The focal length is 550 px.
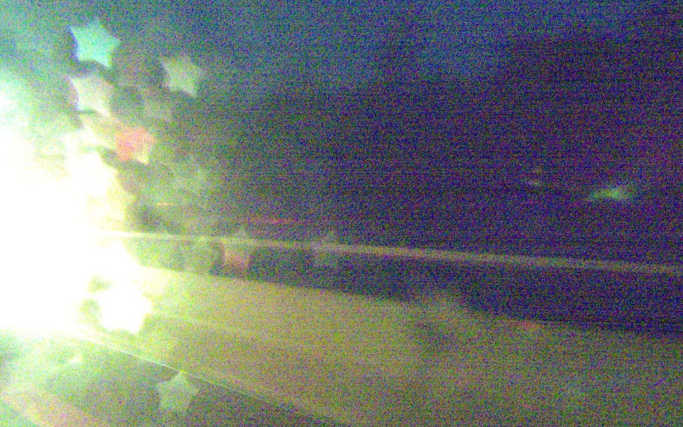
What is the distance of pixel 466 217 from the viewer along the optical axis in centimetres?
2819

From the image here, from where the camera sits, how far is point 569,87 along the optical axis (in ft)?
99.5

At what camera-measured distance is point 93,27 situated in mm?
1578

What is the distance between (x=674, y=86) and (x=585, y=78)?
4793 millimetres

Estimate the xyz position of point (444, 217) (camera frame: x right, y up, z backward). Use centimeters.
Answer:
(551, -22, -2929)

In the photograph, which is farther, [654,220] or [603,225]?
[654,220]

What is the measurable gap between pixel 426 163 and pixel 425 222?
12.4m

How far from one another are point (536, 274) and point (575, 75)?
2835 centimetres

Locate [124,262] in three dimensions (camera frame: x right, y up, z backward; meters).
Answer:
(-3.75, -0.81, -9.55)

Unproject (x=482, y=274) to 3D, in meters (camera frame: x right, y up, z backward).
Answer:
(1.31, -0.54, -5.09)

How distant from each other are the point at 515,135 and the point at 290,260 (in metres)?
29.0

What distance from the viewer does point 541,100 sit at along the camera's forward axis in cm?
3249

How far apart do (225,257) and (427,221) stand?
22834 millimetres

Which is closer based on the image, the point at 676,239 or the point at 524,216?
the point at 676,239

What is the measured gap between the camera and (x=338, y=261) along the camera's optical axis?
20.6 ft

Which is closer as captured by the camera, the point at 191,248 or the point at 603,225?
the point at 191,248

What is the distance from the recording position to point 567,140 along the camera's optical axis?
104ft

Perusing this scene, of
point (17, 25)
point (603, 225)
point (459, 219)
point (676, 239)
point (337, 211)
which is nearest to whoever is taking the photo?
point (17, 25)

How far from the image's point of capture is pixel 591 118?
102 feet

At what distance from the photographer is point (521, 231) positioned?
21.9 meters

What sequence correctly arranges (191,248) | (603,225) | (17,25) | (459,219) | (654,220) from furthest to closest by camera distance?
1. (459,219)
2. (654,220)
3. (603,225)
4. (191,248)
5. (17,25)

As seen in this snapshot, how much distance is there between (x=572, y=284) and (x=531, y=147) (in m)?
36.6

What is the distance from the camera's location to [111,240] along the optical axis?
993 cm
